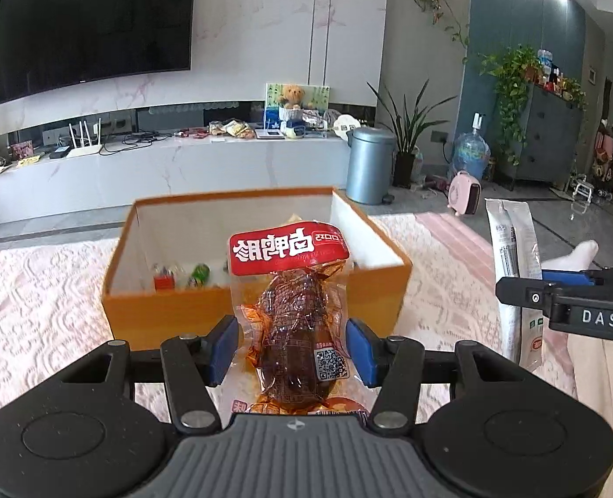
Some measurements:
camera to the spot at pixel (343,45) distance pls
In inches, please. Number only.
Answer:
66.7
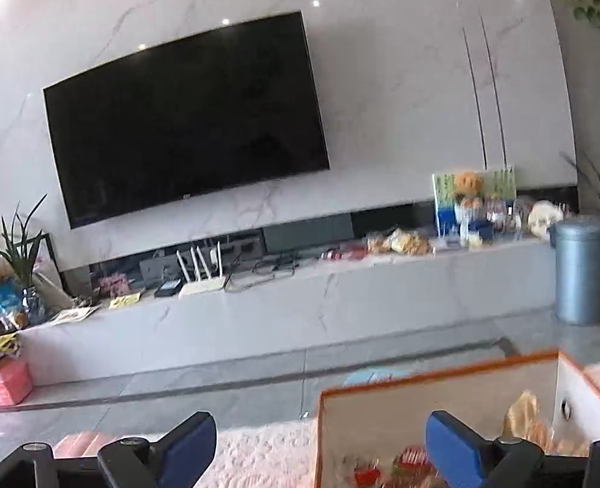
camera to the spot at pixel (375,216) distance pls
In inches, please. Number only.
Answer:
76.7
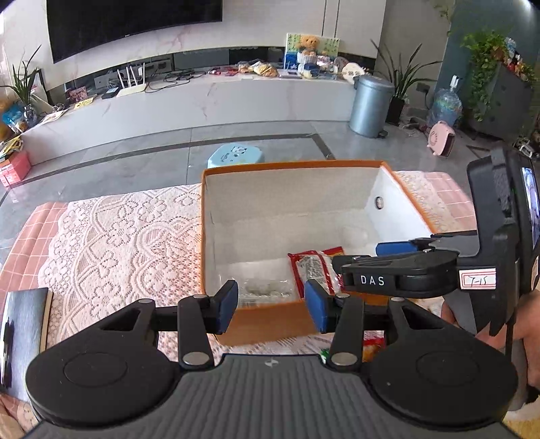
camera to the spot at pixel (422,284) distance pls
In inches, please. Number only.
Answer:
4.8
